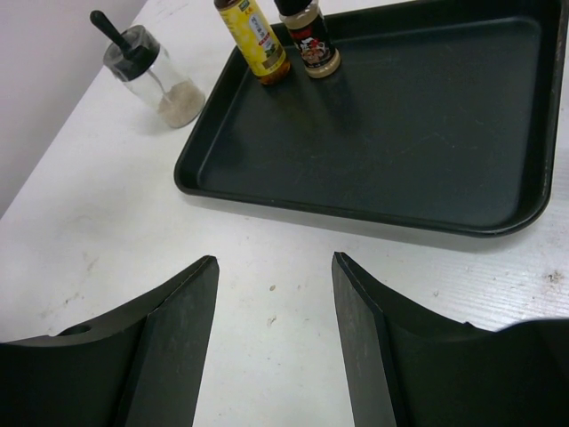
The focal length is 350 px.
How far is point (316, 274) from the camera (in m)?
0.289
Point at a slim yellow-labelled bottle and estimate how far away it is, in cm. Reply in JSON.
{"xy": [253, 40], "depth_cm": 36.5}
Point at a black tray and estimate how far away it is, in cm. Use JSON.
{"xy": [364, 142], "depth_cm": 32.3}
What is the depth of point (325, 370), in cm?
25.3
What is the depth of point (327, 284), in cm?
28.1
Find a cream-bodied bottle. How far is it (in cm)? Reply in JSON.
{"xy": [146, 75], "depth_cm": 38.9}
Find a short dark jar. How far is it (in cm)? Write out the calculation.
Position in the image: (311, 44)
Opposite edges: (293, 41), (326, 27)
Size in pixels = sqrt((326 - 293)^2 + (41 - 27)^2) = 36 px
True size: about 3.5 cm
Distance = focal length * true size / size in pixels = 350 * 3.5 / 36 = 34.0 cm
